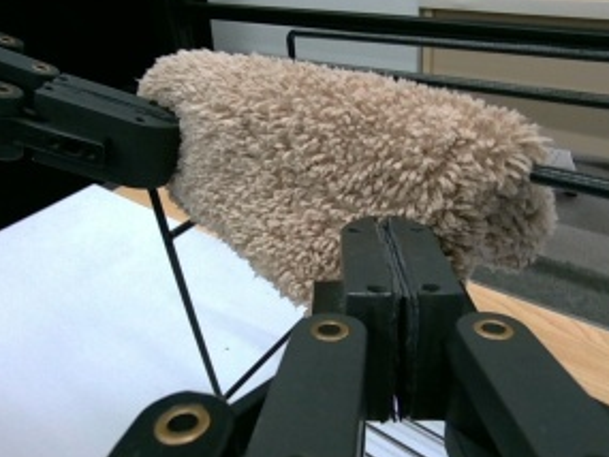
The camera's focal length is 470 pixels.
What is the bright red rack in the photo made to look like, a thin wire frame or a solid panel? The rack is black rather than red, and it looks like a thin wire frame.
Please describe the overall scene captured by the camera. A beige, shaggy piece of fabric hangs over a black rack made of thin bars. Black gripper fingers with brass-coloured fittings are in the foreground, and another black robotic part reaches in from the left. Beneath the rack are a white surface and some light wood.
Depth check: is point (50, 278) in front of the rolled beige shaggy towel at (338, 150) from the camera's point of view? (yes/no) no
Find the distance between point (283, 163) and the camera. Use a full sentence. As far as I can tell, point (283, 163) is 13.2 centimetres from the camera.
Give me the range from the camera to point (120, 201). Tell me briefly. Looking through the camera, point (120, 201) is about 65.7 centimetres away.
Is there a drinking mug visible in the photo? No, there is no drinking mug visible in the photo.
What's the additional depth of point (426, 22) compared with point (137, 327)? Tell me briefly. The extra depth of point (426, 22) over point (137, 327) is 52.4 centimetres.
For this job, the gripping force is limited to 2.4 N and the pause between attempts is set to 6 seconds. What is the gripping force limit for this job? The gripping force limit for this job is 2.4 N.
